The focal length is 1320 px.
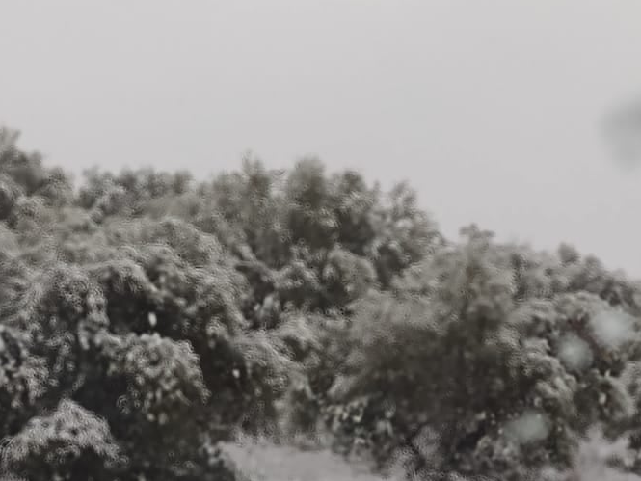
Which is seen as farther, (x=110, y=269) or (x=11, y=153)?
(x=11, y=153)

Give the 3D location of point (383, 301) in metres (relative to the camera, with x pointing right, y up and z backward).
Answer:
(1.37, -1.35, -29.47)

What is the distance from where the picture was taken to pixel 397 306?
2913cm

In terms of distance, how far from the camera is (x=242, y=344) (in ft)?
71.0

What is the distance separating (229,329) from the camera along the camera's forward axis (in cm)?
2173

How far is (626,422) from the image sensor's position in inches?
1352

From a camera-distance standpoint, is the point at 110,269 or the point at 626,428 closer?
the point at 110,269

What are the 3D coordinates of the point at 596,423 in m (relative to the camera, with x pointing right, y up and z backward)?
(6.47, -4.32, -31.71)

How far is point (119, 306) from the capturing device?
69.8 feet

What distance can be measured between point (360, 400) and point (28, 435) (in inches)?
444

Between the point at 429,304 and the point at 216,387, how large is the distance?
27.5 ft

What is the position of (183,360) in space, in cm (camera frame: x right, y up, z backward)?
(-211, -184, -2025)

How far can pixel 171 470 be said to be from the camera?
2103cm

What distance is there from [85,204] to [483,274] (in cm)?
3503

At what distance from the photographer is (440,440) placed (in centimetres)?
2928

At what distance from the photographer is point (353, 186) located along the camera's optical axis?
40.6 metres

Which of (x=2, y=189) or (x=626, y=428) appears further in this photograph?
(x=2, y=189)

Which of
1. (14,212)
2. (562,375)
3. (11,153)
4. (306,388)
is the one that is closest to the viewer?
(306,388)

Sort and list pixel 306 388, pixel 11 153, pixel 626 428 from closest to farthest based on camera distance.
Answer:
pixel 306 388
pixel 626 428
pixel 11 153

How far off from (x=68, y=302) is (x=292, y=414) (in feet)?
32.2

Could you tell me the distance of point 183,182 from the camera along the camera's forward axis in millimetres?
59687

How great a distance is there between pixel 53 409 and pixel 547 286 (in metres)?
21.0

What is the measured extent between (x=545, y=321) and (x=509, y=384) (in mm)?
2661
